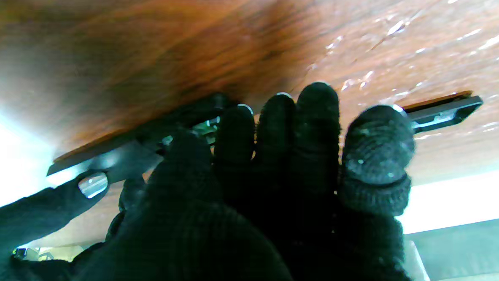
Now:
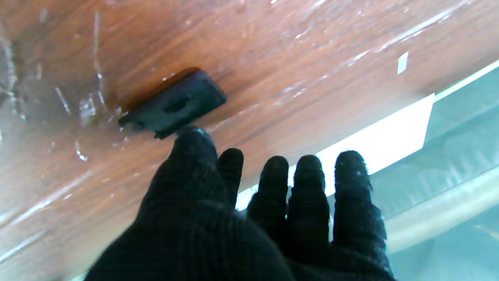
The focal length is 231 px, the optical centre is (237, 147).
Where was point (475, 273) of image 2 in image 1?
out of view
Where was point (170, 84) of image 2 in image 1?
[442, 100]
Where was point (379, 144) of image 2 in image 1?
[495, 195]
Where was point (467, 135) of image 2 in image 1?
out of view
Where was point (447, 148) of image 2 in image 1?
out of view
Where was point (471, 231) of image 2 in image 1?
out of view
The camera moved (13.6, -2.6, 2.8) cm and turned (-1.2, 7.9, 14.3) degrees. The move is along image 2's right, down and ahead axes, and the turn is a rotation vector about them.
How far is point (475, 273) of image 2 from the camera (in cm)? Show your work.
Same point in image 1: out of view, so can't triangulate
Depth by eye ≈ 34.0 cm
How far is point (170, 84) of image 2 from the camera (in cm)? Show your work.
Same point in image 1: (442, 100)
Lens distortion: small
With the camera's turn undone = (442, 100) rotated by (1.2, -7.9, -14.3) degrees = (376, 59)
Parallax in x = 376 - 170 = 206 px
Pixels from centre = 376 - 237 = 139 px
Depth = (focal length * move right - pixels from centre * move ahead) / parallax = (231 * 13.6 - 139 * 2.8) / 206 = (3141.6 - 389.2) / 206 = 2752.4 / 206 = 13.4 cm
